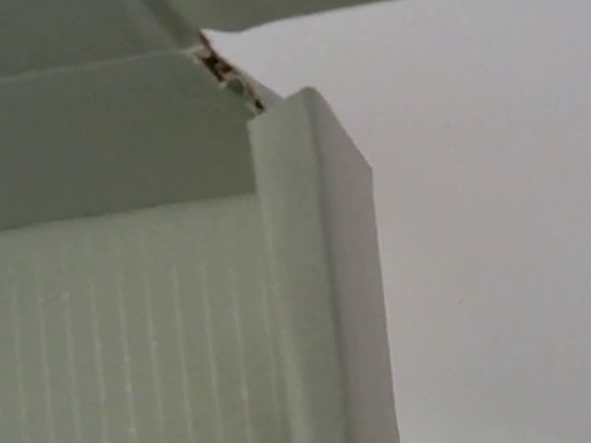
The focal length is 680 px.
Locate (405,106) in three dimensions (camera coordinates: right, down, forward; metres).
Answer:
(0.052, -0.053, 0.315)

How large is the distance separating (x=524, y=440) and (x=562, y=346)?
0.036 m

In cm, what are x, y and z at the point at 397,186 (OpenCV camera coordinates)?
(4.5, -1.5, 29.4)

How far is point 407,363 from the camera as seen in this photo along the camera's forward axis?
0.250 m

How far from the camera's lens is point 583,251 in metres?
0.246

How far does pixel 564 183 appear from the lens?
26.3 centimetres

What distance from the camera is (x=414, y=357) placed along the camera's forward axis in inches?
9.87

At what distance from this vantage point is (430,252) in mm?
271

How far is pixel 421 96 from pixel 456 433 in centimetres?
15.7

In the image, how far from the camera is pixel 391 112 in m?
0.317

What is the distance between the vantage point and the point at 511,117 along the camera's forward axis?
28.9 cm

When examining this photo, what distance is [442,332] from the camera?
252mm

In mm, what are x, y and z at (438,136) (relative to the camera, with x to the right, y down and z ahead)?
(64, -38, 299)

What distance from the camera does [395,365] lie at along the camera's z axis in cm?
25.2

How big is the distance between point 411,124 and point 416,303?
0.090 m

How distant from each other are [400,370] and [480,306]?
39 mm
